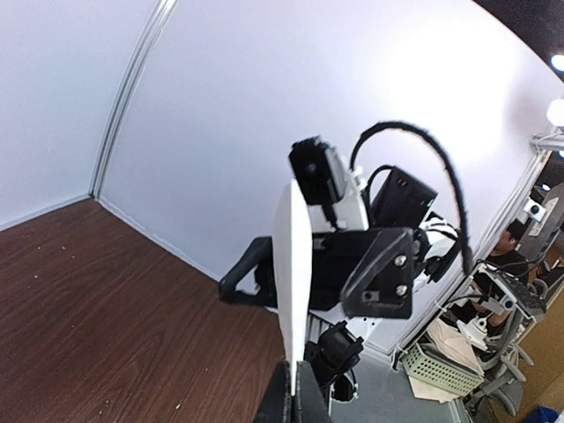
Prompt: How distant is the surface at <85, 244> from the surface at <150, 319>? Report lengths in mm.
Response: 248 mm.

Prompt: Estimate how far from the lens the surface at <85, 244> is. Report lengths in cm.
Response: 56.9 cm.

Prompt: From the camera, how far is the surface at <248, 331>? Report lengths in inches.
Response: 24.4 in.

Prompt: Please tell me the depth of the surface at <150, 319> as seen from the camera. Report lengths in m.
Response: 0.507 m.

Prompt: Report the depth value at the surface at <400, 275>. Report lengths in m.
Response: 0.193 m.

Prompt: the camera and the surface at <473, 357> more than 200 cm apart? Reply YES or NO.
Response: NO.

